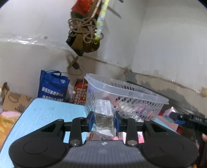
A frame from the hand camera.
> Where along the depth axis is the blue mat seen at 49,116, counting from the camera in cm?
23.4
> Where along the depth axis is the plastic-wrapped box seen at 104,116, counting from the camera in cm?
13.8
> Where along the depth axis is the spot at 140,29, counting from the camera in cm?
124.6
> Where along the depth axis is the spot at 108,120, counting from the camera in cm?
13.9
